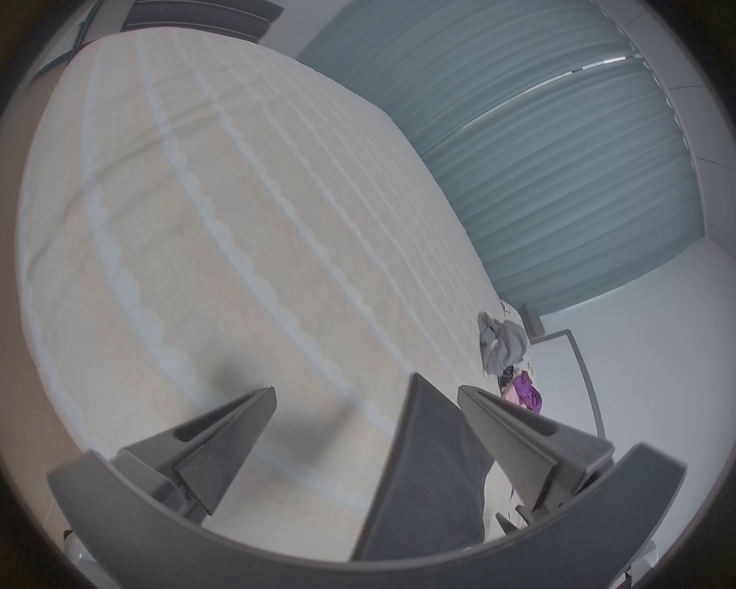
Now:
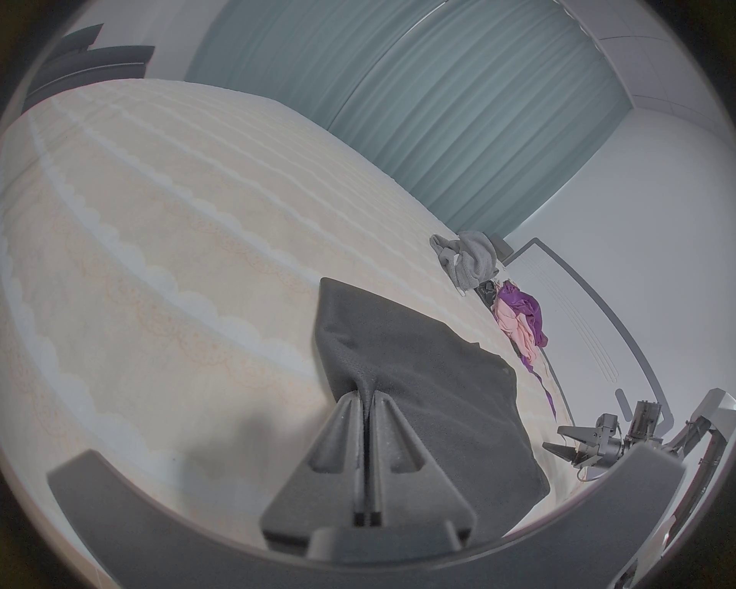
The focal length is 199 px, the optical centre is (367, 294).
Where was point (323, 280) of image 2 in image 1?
[414, 374]
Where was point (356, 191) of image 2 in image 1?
[440, 261]
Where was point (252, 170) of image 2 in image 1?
[380, 241]
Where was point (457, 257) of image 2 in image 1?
[495, 342]
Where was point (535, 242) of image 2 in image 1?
[566, 333]
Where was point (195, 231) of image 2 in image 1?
[350, 323]
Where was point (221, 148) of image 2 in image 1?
[357, 204]
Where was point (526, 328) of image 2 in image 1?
hidden
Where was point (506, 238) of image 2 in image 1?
[543, 317]
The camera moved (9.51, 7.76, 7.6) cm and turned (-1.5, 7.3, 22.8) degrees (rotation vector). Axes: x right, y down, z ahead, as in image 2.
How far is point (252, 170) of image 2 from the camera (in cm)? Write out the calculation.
Match in image 1: (380, 241)
Lens distortion: too large to triangulate
Estimated depth: about 20.4 cm
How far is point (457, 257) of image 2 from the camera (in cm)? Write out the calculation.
Match in image 1: (495, 342)
Lens distortion: too large to triangulate
Estimated depth: about 46.1 cm
